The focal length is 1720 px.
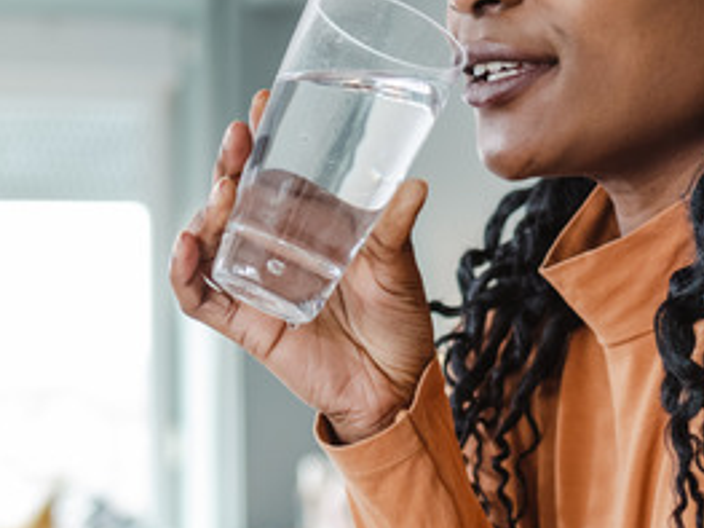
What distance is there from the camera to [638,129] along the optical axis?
996mm

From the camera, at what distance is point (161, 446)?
609 cm

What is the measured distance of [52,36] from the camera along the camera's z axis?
586cm

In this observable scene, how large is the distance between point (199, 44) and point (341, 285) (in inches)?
193

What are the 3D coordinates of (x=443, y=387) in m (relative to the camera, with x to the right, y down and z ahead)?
(0.06, 0.08, 1.09)

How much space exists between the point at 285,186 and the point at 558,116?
6.7 inches

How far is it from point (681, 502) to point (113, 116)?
17.4 feet

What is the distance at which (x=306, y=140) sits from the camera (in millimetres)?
1017

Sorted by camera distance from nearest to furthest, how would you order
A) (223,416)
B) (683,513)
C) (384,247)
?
(683,513) → (384,247) → (223,416)

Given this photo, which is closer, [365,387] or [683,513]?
[683,513]

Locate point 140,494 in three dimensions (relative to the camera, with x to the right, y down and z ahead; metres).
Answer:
(-0.74, 0.81, 6.09)

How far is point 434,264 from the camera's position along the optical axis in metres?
4.01

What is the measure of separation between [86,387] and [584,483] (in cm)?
499

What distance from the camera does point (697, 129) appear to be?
1.02 meters

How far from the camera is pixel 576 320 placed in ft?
3.87

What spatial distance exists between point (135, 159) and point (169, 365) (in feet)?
2.43

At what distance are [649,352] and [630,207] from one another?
0.36ft

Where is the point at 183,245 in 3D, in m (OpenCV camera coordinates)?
(-0.11, -0.01, 1.09)

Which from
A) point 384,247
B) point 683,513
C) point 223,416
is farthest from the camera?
point 223,416

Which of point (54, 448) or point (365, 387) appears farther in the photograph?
point (54, 448)

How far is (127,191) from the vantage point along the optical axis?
6056 millimetres

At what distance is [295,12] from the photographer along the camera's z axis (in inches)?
216

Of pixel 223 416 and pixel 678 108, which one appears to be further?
pixel 223 416
